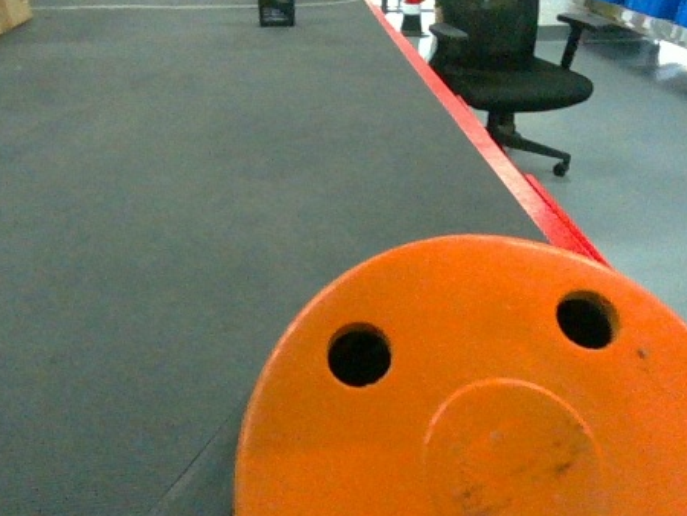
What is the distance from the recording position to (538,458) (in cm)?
7.0

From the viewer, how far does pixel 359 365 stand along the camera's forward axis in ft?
0.28

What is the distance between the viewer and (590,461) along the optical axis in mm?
70

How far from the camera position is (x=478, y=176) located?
2.218ft

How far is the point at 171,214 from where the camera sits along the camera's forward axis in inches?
23.31

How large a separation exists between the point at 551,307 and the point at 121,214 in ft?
1.86

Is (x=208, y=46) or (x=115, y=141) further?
(x=208, y=46)

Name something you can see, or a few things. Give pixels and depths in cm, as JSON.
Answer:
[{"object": "orange cap", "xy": [518, 438], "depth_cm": 7.2}]

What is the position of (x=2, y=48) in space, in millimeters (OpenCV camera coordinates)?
(-619, -382, 1112)

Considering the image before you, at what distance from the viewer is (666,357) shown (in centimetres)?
7.4

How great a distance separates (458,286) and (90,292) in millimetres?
457

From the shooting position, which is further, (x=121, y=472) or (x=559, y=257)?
(x=121, y=472)

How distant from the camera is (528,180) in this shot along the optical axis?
67.4 centimetres

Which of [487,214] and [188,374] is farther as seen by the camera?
[487,214]

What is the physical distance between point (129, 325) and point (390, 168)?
0.35 metres

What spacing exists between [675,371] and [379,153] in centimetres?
66.7

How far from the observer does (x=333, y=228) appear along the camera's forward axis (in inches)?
22.64

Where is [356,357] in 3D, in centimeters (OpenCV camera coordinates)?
(0.2, 1.4, 8.4)
